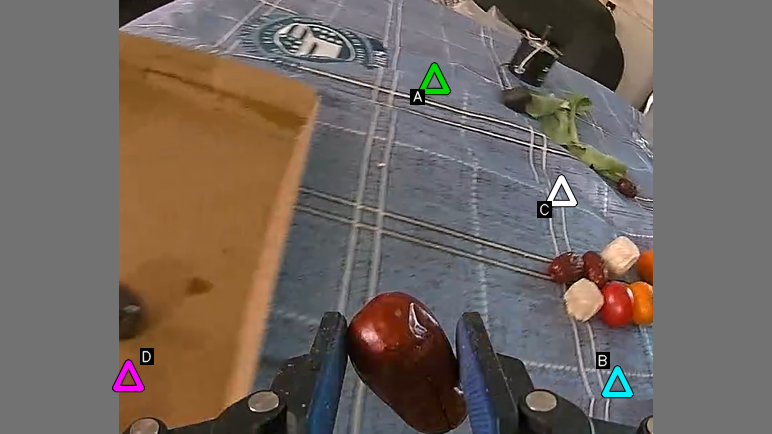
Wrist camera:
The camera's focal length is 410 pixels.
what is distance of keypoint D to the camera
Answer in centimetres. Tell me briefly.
About 13.1 cm from the camera.
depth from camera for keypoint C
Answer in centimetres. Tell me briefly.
Around 35.3 cm.
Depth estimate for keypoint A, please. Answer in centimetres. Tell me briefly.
40.8 cm, roughly.
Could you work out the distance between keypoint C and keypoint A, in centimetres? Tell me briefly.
17.4 cm or so.
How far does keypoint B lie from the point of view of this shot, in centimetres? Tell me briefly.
Maybe 22.3 cm.
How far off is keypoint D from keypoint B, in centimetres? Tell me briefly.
~27.8 cm
